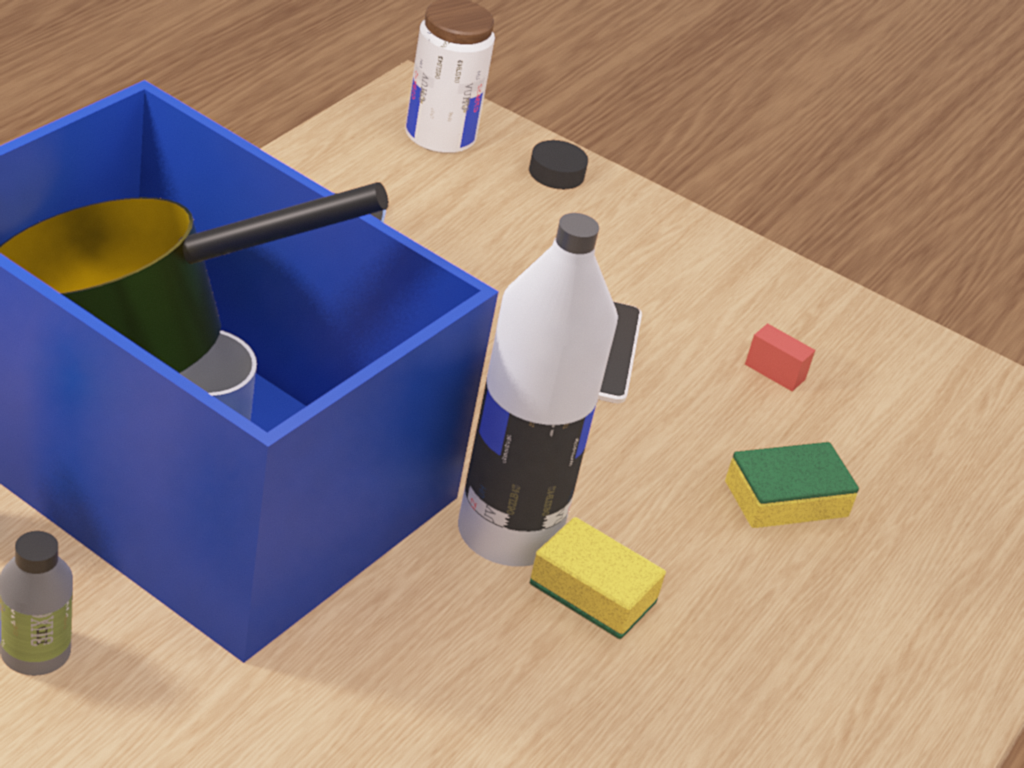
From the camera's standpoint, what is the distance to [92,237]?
1.612 metres

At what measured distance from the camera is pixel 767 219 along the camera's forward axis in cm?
326.2

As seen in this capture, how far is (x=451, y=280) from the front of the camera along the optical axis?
150.1cm

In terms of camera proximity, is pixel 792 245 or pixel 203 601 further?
pixel 792 245

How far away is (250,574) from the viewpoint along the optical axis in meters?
1.395

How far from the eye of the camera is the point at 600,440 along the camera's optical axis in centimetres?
171.5

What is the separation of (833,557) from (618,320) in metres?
0.330

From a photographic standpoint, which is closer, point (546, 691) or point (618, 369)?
point (546, 691)

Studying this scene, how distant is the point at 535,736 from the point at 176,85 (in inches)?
81.57

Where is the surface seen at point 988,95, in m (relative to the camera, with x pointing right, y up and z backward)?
(0.911, 0.552, -3.716)

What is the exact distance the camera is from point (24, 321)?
1427 mm

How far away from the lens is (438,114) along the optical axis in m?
1.987

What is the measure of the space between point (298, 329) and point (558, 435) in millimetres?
277

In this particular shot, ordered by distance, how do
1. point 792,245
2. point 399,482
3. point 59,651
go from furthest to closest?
1. point 792,245
2. point 399,482
3. point 59,651

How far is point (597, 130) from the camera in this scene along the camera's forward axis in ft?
11.119

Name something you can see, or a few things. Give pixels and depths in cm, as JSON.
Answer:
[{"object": "bottle", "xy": [36, 606], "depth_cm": 136.5}, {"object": "block", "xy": [779, 357], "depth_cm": 180.4}]

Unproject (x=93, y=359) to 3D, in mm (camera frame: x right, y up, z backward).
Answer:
(-300, 18, -1395)

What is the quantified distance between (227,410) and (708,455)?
538 millimetres
